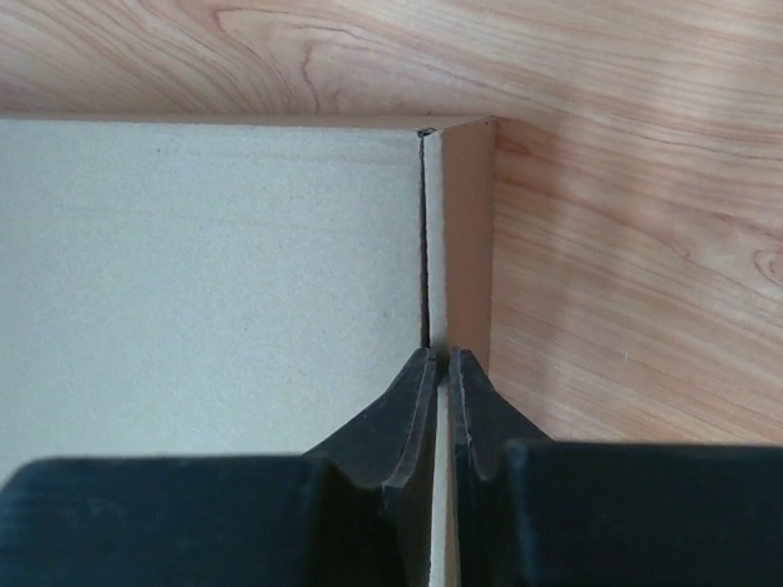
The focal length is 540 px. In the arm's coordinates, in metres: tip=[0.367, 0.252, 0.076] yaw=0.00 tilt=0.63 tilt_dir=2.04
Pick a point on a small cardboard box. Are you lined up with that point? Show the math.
Small cardboard box: pixel (196, 274)
Spot straight below the gripper: (474, 302)
Offset right in the image ≈ -0.075 m
Offset up in the image ≈ 0.019 m
Image right, in the arm's axes = (cos(yaw), sin(yaw)) = (cos(0.00), sin(0.00)) = (1.000, 0.000)
Image up, in the arm's axes = (-sin(yaw), cos(yaw)) = (0.000, 1.000)
Move = offset right × image right + offset up × image up = -0.075 × (1.000, 0.000) + 0.019 × (0.000, 1.000) = (-0.075, 0.019) m
Goal = tip + move = (0.367, 0.252) + (-0.075, 0.019) = (0.292, 0.271) m
Length of the move = √((-0.075)² + 0.019²) = 0.077 m
Lined up (within 0.02 m)? 0.077 ≥ 0.02, so no
